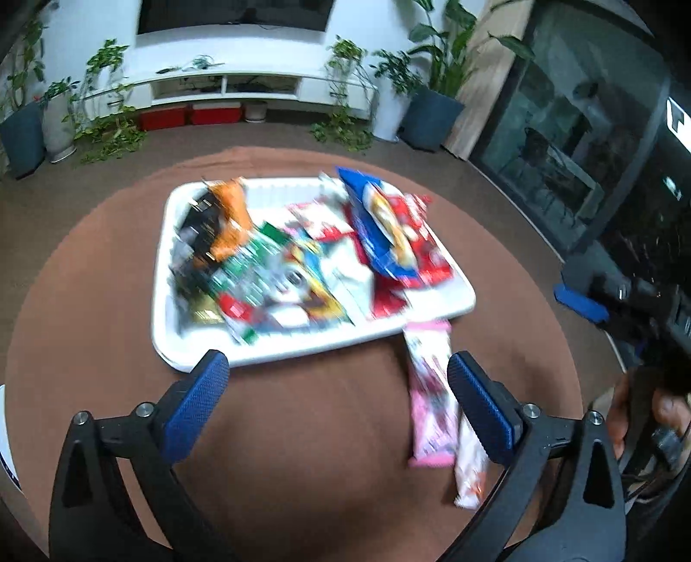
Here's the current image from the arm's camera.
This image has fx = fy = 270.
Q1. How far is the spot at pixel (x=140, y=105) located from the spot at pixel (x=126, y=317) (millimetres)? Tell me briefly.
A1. About 1981 mm.

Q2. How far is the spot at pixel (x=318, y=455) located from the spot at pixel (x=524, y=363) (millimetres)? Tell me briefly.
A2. About 275 mm.

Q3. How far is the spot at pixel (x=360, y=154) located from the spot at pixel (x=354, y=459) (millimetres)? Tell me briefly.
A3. About 1906 mm.

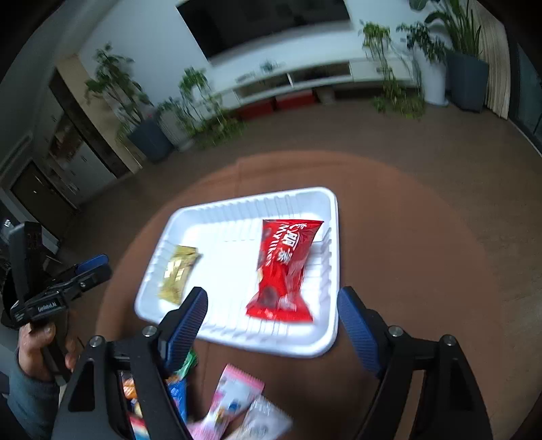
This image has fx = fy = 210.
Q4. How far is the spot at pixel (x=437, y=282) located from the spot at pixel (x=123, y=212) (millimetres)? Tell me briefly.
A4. About 2672 mm.

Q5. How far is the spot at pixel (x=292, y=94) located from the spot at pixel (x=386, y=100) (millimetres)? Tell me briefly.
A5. About 884 mm.

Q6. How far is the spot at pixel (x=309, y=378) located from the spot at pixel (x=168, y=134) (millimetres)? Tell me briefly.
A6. About 2615 mm.

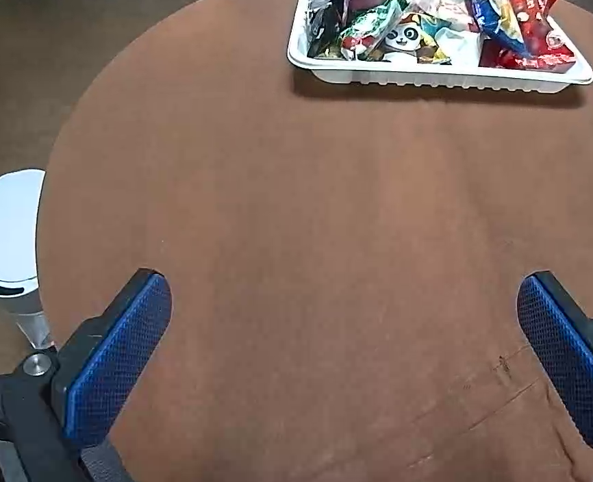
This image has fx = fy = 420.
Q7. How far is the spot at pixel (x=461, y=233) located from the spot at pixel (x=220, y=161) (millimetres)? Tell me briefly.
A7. About 184 mm.

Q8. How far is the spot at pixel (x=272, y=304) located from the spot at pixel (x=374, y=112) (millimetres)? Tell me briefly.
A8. About 191 mm.

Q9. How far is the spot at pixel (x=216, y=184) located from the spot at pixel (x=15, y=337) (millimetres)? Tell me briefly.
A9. About 835 mm.

